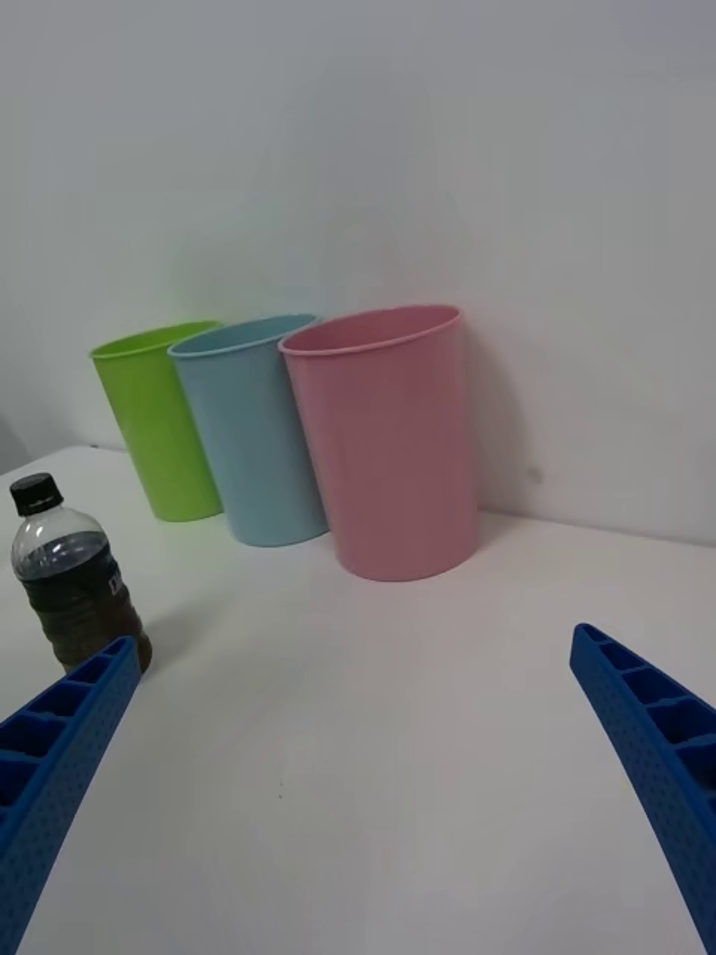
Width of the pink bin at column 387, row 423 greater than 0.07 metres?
yes
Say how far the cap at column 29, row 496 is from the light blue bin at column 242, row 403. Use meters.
0.216 metres
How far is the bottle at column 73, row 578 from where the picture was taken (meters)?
0.430 metres
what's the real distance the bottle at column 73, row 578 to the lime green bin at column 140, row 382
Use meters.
0.299 metres
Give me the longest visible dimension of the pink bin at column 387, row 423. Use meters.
0.264 metres
